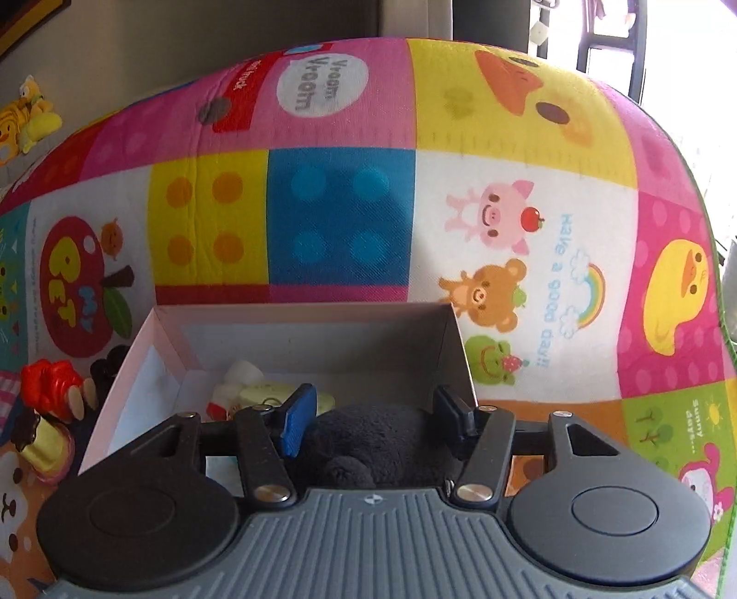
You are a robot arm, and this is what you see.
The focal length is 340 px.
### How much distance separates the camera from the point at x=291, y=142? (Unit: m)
Roughly 0.212 m

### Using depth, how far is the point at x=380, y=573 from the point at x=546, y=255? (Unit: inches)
Roughly 9.7 in

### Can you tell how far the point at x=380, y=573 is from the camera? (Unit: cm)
Roughly 3.9 cm

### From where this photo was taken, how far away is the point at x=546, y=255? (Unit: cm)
Roughly 23.2 cm

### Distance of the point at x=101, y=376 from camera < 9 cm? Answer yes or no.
No

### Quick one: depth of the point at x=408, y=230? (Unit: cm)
Roughly 22.7 cm

